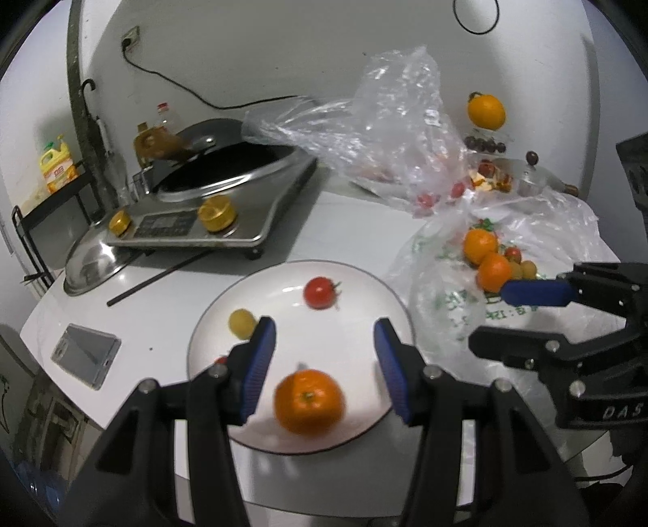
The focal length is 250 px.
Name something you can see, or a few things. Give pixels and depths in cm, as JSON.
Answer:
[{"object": "plated mandarin", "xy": [309, 401], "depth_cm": 12.2}]

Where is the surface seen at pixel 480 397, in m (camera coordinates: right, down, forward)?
(0.054, 0.047, 0.063)

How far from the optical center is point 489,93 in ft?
1.435

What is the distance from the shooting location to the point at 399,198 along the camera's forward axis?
37.2 cm

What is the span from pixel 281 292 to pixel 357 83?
0.561 meters

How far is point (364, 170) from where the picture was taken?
1.258ft

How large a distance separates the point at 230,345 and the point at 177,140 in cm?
24.3

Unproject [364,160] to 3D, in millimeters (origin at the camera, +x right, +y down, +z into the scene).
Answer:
(70, -167, 383)

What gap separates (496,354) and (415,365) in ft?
0.171

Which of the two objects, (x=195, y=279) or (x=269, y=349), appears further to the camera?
(x=195, y=279)

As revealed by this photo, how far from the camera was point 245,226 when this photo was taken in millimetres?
244

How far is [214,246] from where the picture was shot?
24.6cm

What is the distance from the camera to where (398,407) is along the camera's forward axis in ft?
0.240

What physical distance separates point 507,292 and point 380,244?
0.612 ft

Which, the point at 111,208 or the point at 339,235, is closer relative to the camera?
the point at 339,235

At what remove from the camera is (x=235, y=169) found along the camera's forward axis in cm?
33.6

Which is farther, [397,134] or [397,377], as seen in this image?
[397,134]

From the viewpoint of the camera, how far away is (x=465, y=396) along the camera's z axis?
65 mm
